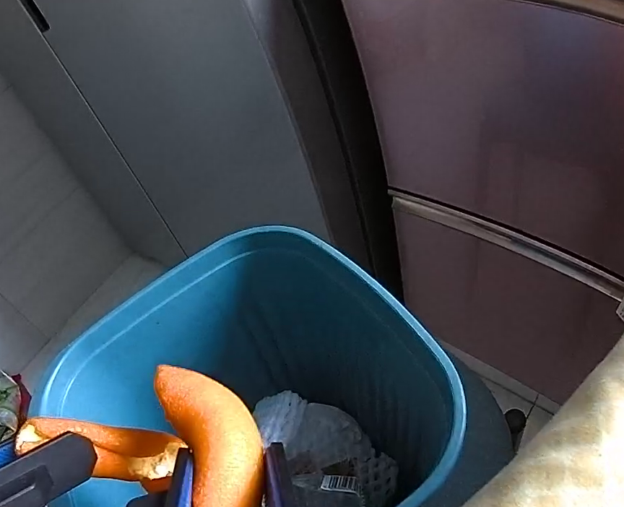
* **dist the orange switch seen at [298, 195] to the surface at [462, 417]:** Not visible.
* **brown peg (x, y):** Brown peg not found.
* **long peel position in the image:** [222, 430]
